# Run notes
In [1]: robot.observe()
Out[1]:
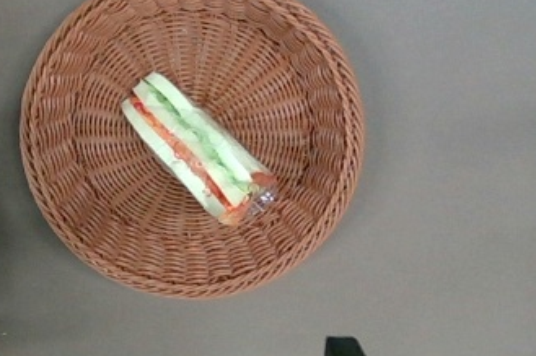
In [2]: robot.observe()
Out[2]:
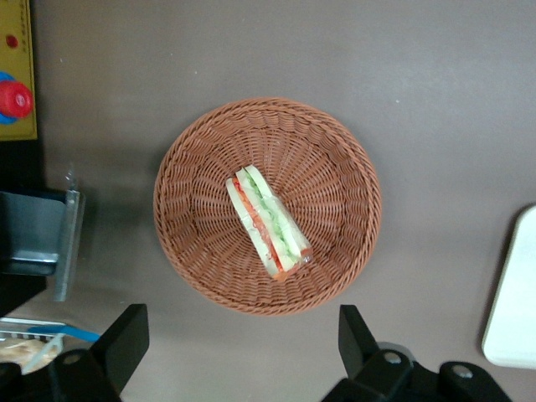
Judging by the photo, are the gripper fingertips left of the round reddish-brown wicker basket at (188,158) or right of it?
right
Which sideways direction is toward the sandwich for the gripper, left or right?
right
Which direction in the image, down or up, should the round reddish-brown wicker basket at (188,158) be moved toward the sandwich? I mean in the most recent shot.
down
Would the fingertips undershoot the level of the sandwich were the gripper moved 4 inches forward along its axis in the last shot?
yes
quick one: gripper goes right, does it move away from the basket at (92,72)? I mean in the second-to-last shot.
yes
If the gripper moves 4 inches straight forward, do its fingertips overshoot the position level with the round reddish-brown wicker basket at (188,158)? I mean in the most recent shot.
no
